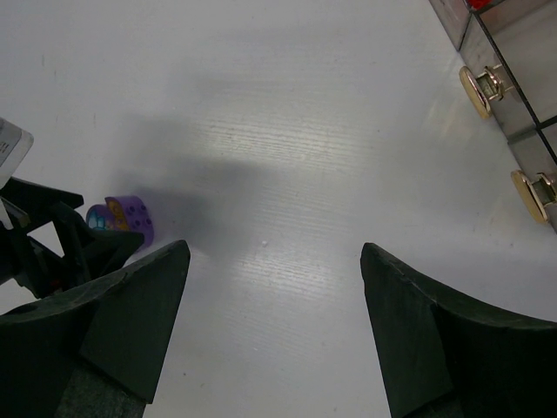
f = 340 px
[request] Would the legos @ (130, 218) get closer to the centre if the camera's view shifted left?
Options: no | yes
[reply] yes
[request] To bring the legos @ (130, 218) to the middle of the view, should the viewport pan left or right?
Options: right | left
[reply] left
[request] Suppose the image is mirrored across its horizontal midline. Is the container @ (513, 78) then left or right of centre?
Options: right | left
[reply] right
